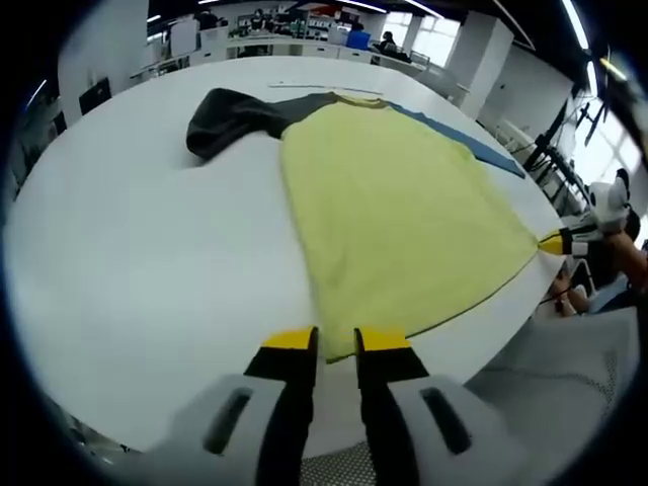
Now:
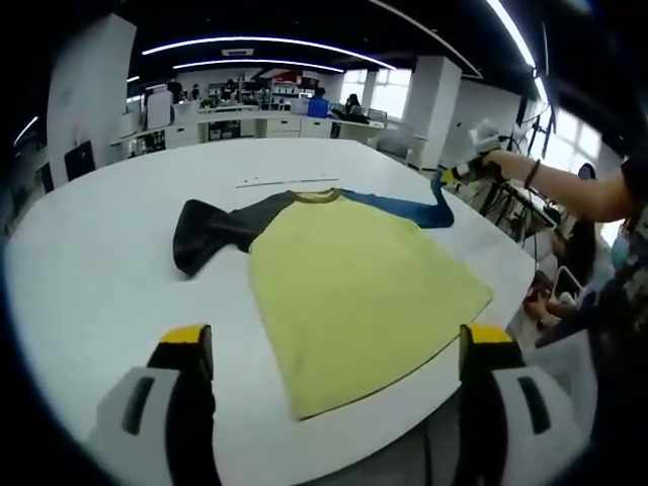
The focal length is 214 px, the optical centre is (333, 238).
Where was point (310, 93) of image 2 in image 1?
[349, 27]
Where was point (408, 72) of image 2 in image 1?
[456, 24]
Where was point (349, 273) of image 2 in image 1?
[403, 177]
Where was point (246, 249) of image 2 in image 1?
[278, 135]
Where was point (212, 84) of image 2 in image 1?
[241, 16]
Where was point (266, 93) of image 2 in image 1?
[301, 25]
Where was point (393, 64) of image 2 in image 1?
[441, 13]
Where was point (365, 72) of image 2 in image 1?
[409, 16]
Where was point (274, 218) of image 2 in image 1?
[314, 111]
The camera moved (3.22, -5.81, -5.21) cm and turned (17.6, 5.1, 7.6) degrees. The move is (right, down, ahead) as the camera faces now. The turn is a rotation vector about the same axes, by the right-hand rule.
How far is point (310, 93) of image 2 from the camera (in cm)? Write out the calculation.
Match in image 1: (349, 27)
Lens distortion: too large to triangulate
Depth ≈ 422.8 cm
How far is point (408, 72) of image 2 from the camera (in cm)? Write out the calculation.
Match in image 1: (456, 24)
Lens distortion: too large to triangulate
Depth ≈ 384.9 cm
